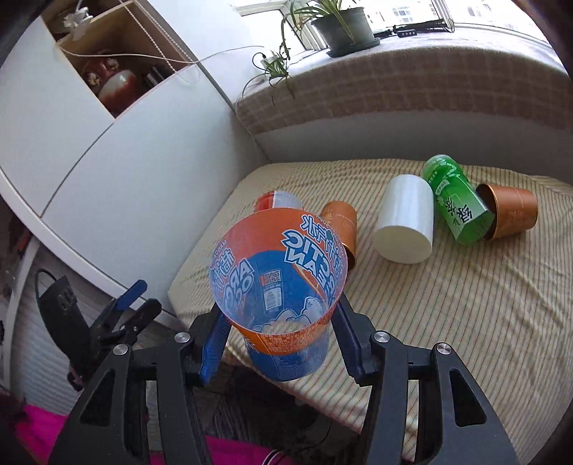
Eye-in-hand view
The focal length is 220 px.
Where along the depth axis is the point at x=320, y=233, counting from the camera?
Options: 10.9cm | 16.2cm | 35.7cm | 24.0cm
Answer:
10.9cm
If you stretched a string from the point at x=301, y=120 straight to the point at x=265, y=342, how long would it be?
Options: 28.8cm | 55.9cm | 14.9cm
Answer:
55.9cm
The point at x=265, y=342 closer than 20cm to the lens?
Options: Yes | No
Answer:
Yes
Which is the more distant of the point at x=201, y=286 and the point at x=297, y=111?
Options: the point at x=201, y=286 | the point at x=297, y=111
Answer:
the point at x=297, y=111
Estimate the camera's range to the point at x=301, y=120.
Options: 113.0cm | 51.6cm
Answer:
51.6cm
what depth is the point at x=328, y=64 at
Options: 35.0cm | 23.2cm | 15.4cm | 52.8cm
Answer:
35.0cm
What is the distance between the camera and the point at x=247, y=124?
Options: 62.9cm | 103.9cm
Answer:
62.9cm
